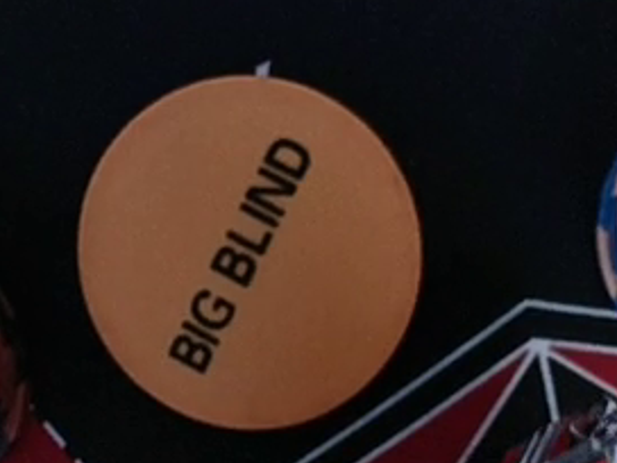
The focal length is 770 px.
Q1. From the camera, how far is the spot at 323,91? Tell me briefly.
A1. I'd say 0.106 meters.

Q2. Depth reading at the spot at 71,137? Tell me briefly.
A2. 0.112 meters or so.

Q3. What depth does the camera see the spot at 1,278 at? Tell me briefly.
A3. About 0.115 meters from the camera.

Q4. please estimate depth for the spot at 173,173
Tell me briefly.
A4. Somewhere near 0.107 meters.

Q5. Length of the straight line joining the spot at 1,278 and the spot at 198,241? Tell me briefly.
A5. Around 0.034 meters, point to point.

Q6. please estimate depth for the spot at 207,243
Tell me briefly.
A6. The camera is 0.107 meters from the spot at 207,243.

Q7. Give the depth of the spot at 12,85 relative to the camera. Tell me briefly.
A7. Approximately 0.113 meters.

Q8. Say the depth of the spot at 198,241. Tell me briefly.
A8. Roughly 0.107 meters from the viewpoint.

